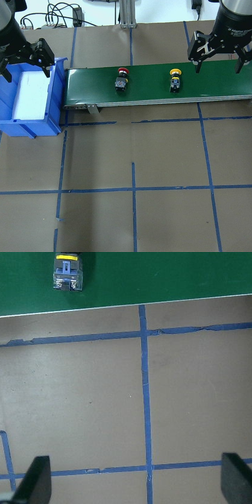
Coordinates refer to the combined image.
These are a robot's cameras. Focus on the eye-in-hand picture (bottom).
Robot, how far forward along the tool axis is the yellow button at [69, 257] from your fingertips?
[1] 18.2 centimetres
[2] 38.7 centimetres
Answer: [1] 18.2 centimetres
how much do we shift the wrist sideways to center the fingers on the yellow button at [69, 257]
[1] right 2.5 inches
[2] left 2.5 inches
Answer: [2] left 2.5 inches
